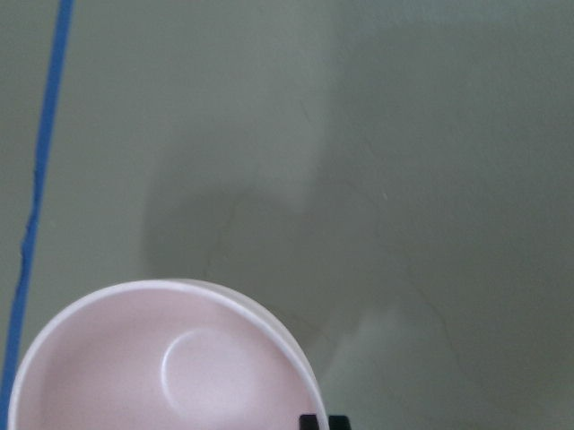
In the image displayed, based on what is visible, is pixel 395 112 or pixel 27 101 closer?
pixel 395 112

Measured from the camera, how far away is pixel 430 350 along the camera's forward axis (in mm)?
217

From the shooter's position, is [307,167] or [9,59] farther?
[9,59]

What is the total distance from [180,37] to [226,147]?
6.9 cm

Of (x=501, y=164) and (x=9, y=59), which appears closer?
(x=501, y=164)

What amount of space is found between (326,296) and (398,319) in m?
0.039

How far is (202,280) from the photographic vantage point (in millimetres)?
241

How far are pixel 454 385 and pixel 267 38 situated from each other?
8.29 inches

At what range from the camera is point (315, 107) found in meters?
0.224

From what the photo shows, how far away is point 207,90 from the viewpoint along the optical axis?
23.5 cm

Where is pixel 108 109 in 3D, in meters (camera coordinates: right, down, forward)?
(-0.107, -0.062, 0.248)

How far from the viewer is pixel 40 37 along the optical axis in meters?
0.255

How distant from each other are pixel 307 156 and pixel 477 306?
118mm

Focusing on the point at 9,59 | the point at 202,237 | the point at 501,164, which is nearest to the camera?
the point at 501,164

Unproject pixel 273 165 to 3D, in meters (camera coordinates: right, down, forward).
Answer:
(-0.007, -0.027, 0.230)

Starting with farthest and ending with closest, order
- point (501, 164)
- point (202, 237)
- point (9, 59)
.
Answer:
point (9, 59) → point (202, 237) → point (501, 164)

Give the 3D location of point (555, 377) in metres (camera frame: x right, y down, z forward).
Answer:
(0.134, 0.082, 0.205)

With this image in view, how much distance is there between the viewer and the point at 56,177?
25.7cm

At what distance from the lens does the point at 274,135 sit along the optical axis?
22.9 centimetres

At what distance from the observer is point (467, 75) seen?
20.8cm

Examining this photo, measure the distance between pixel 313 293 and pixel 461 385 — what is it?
89 millimetres

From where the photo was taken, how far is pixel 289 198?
0.751 ft

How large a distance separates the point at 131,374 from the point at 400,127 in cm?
18.1
